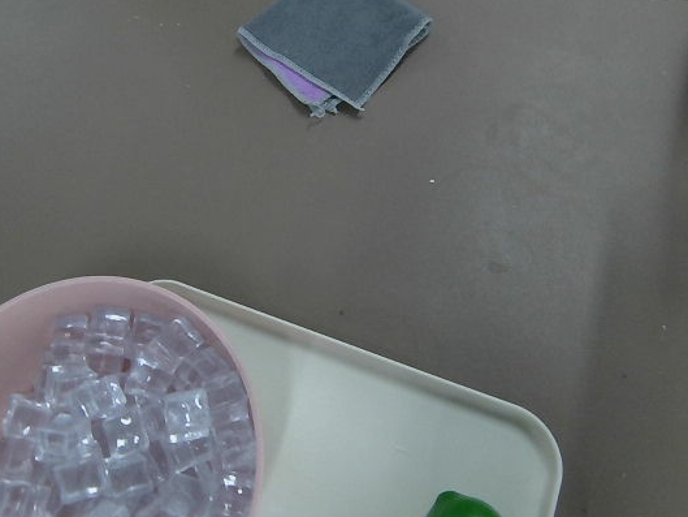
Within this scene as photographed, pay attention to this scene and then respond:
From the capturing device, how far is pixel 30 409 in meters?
0.348

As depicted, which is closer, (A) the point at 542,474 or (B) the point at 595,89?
(A) the point at 542,474

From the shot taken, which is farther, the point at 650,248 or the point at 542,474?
the point at 650,248

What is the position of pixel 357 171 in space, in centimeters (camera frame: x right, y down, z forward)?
(1.0, -6.7, 46.4)

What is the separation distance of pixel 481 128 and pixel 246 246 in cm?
20.4

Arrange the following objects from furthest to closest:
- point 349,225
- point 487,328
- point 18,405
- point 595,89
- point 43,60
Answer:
point 43,60
point 595,89
point 349,225
point 487,328
point 18,405

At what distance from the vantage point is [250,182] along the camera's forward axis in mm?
466

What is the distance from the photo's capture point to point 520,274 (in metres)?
0.424

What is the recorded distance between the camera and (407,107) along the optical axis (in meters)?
0.483

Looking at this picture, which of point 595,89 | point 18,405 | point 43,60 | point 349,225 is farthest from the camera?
point 43,60

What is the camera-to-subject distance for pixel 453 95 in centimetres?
48.4

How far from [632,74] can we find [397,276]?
252mm

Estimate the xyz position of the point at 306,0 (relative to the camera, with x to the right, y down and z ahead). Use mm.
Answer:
(-33, -226, 521)

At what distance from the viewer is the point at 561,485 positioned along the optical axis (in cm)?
37.1

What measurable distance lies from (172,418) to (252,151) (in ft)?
0.755

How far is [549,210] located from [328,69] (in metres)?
0.208

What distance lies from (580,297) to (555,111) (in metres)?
0.152

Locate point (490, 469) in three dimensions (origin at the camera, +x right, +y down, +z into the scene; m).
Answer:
(0.089, 0.128, 0.375)

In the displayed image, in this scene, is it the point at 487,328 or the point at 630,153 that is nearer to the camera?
the point at 487,328

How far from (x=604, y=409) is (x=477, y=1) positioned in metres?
0.345

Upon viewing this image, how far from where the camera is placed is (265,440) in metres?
0.390

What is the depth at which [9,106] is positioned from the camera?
1.674 feet

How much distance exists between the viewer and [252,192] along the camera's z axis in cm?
46.3
